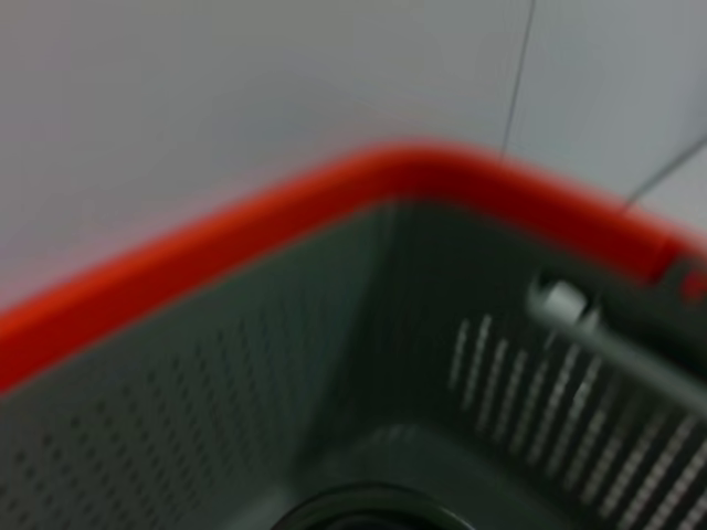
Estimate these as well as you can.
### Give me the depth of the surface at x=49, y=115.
0.189 m.

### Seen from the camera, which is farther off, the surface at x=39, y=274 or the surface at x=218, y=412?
The surface at x=218, y=412.

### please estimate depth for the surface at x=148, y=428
0.274 m.

